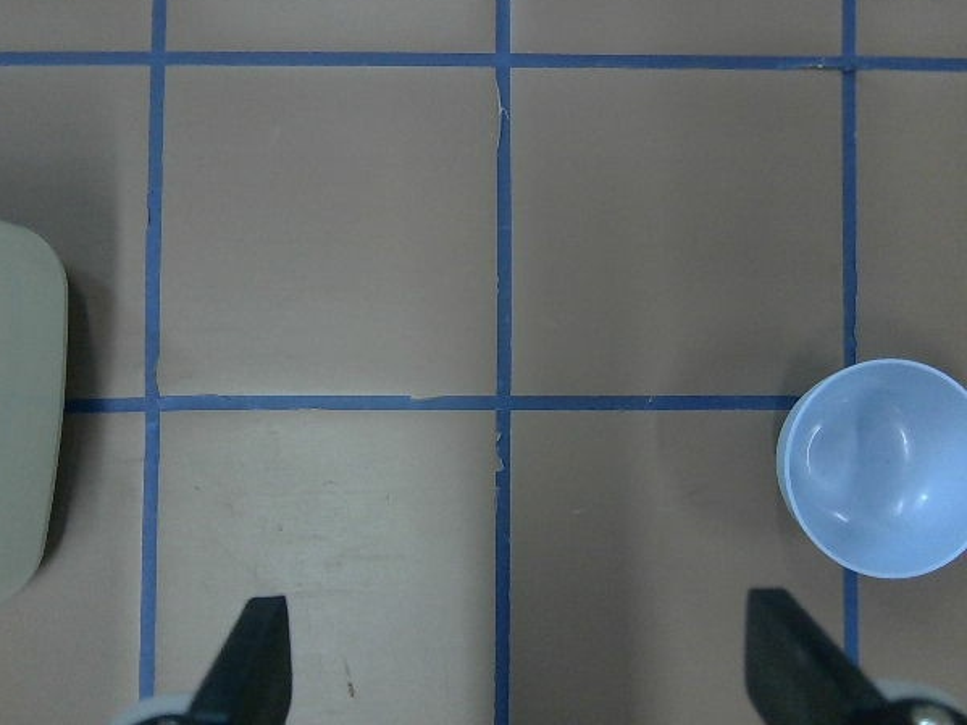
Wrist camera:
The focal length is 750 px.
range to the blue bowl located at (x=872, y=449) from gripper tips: 17.6 inches
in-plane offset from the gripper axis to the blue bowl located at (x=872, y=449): right 10.7 inches, down 2.3 inches
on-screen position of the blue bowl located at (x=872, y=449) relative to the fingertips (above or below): above
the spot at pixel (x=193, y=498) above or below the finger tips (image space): above
